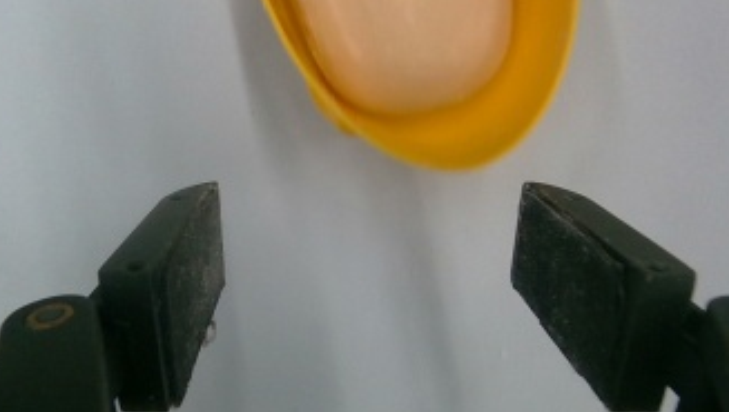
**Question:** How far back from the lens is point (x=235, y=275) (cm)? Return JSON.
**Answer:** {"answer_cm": 16.2}

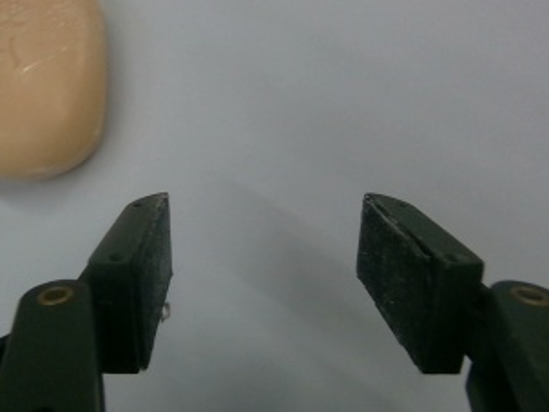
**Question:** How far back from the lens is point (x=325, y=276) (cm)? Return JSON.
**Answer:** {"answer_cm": 13.1}

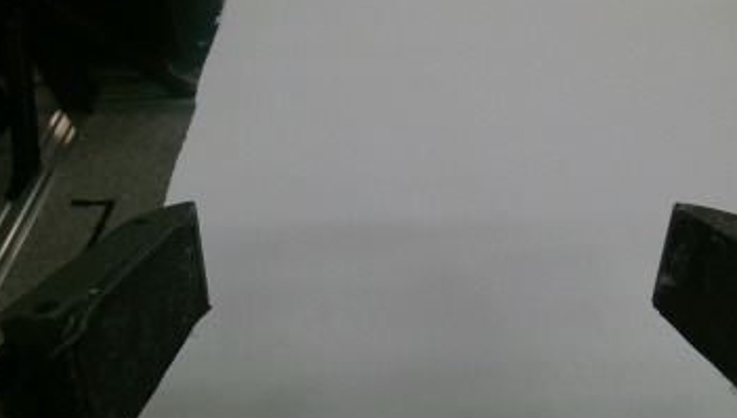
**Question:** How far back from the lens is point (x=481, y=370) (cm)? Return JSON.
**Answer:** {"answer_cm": 13.4}

